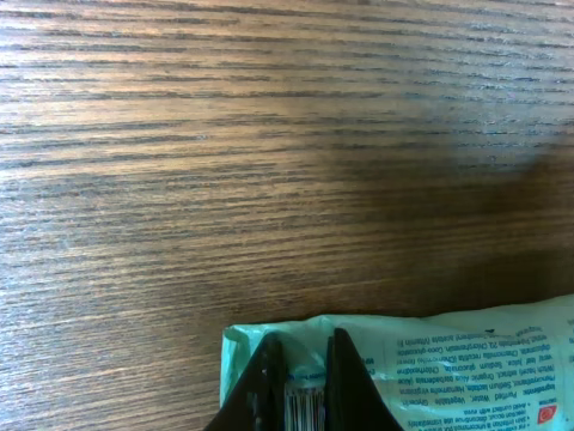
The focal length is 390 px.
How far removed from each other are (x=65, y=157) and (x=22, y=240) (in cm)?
1.9

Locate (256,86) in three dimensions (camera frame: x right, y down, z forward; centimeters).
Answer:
(-0.6, -2.7, 8.1)

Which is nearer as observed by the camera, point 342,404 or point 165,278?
point 342,404

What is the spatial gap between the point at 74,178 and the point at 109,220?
10 millimetres

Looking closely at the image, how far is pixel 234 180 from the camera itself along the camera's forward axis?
8.5 centimetres

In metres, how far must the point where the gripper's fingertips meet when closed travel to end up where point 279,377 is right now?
0.012

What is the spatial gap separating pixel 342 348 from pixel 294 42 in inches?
2.59

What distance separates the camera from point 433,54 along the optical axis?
0.285 feet

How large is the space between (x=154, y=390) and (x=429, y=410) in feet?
0.223

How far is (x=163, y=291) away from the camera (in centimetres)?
9.0

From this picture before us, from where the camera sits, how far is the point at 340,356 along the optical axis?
8.1 cm

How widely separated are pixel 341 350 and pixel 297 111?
5.2 cm

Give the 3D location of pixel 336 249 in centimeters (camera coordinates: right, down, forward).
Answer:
(1.2, 0.8, 9.6)

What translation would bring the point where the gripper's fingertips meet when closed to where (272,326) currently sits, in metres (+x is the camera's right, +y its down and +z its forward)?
(-0.007, -0.006, 0.002)

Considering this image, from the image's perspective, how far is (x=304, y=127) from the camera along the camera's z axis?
0.280 feet

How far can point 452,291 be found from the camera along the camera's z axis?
10.9cm

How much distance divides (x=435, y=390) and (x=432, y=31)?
0.280ft

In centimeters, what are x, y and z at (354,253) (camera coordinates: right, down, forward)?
(1.7, 1.0, 9.8)

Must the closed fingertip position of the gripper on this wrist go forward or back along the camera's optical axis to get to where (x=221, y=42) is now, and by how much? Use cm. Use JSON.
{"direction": "back", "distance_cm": 1.8}

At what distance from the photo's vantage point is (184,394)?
0.099 m

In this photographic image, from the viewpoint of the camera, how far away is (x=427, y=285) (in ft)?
0.349

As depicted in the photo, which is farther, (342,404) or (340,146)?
(340,146)

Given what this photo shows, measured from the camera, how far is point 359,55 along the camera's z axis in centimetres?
8.3

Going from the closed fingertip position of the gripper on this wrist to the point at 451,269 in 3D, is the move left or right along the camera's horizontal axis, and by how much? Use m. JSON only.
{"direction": "right", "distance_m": 0.042}
